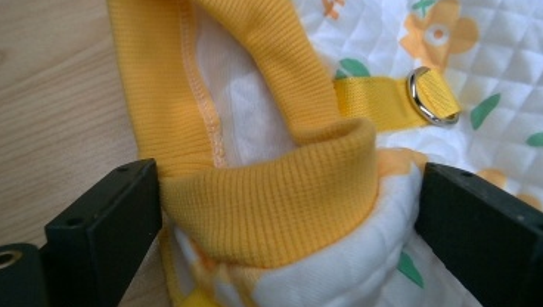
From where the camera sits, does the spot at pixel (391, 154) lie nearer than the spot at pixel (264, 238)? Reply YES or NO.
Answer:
NO
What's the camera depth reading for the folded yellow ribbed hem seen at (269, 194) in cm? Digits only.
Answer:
6.8
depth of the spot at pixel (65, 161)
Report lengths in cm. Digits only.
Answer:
11.0
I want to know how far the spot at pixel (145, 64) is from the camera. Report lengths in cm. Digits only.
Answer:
9.4
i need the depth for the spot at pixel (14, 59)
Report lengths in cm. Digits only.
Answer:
12.3
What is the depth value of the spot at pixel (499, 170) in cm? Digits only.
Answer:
11.1
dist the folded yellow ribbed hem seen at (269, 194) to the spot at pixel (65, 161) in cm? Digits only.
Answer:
8.4
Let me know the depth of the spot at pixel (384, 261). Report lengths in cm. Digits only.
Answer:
7.3
